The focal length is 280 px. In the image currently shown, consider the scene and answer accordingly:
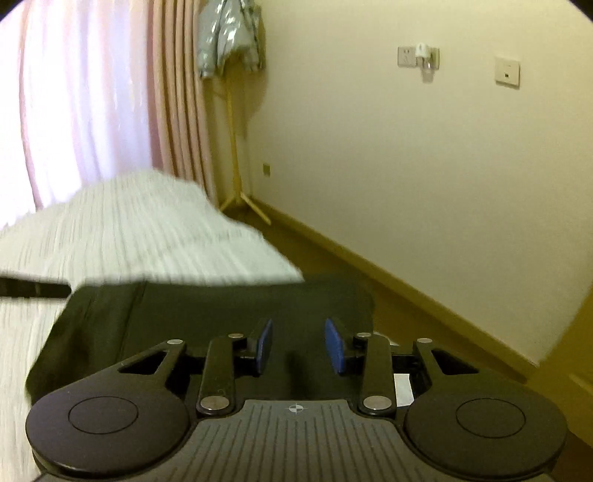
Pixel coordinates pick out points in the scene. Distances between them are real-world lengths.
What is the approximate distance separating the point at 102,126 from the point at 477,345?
214.7 cm

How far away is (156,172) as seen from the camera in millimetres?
935

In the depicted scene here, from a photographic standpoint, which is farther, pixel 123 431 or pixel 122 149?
pixel 122 149

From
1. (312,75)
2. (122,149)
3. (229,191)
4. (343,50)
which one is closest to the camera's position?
(343,50)

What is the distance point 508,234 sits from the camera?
667 millimetres

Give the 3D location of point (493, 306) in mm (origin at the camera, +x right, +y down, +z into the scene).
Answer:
(695, 175, 782)

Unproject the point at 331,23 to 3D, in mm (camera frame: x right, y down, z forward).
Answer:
(146, -963, 832)

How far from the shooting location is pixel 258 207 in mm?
1755

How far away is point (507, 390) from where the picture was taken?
51mm

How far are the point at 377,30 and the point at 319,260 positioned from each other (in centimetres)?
108.2

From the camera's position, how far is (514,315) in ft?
2.354

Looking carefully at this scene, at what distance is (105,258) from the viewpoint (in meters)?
0.447

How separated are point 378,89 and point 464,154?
1.286ft

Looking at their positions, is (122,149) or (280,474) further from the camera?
(122,149)

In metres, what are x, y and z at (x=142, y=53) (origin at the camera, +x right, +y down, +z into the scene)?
(-0.886, -1.173, 1.079)

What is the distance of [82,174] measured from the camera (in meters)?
1.218

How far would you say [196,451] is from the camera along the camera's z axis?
4.0 centimetres

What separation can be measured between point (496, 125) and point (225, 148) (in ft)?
4.971

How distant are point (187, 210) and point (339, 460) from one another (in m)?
0.634

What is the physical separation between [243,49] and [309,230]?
1.093m

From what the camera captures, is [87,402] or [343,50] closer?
[87,402]

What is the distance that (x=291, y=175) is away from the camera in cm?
141.8

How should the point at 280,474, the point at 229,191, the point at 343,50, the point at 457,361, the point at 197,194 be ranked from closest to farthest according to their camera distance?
the point at 280,474 < the point at 457,361 < the point at 197,194 < the point at 343,50 < the point at 229,191
